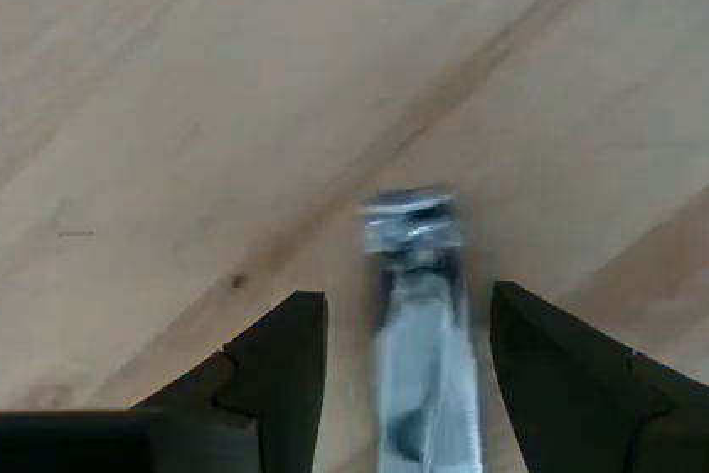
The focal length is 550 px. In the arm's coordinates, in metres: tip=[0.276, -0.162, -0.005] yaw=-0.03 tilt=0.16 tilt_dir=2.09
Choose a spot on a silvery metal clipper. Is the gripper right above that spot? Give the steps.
Silvery metal clipper: at (413, 344)
Spot straight below the gripper: (406, 301)
Error right in the image ≈ 0.001 m
Error up in the image ≈ -0.008 m
Image right, in the arm's axes = (cos(yaw), sin(yaw)) = (cos(-0.03), sin(-0.03)) = (1.000, -0.030)
Image up, in the arm's axes = (-sin(yaw), cos(yaw)) = (0.030, 1.000)
Move = error right × image right + error up × image up = 0.001 × (1.000, -0.030) + (-0.008) × (0.030, 1.000) = (0.001, -0.008) m
New position = tip + move = (0.276, -0.162) + (0.001, -0.008) = (0.277, -0.170) m
Length of the move = √(0.001² + (-0.008)²) = 0.008 m
Lined up (within 0.02 m)? 0.008 < 0.02, so yes
